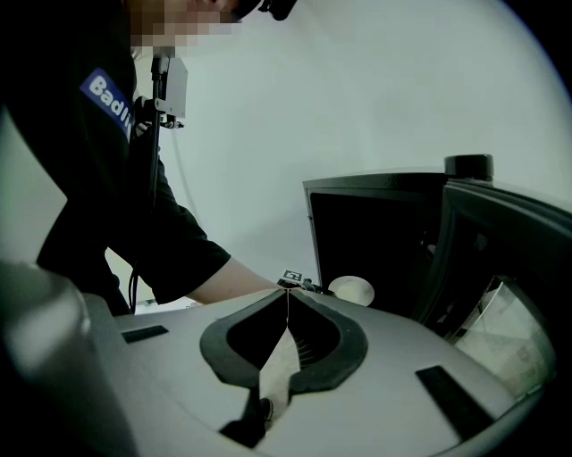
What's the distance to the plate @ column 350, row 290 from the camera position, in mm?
394 mm

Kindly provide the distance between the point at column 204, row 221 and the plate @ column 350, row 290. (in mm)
717 mm

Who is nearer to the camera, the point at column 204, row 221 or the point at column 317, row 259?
the point at column 317, row 259

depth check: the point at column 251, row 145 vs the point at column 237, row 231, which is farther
the point at column 237, row 231

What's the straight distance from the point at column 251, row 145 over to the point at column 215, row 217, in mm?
393 mm

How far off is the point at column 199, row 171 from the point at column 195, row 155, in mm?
83 mm

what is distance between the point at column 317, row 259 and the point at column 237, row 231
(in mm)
448 mm

